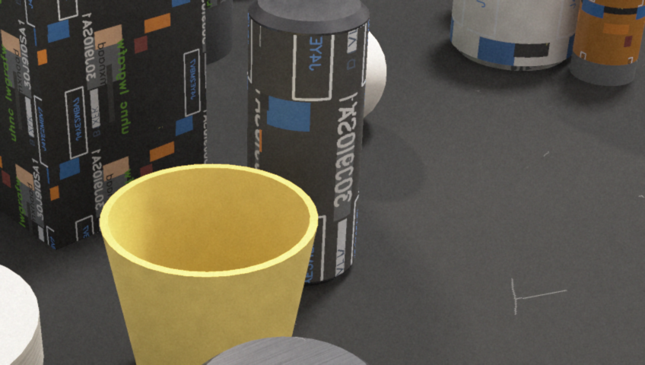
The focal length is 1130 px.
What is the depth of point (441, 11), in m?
0.87
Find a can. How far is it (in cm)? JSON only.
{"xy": [311, 112], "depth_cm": 48.8}
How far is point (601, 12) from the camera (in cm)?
73.4
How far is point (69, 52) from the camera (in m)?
0.52
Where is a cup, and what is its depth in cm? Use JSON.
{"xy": [207, 239], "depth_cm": 48.3}
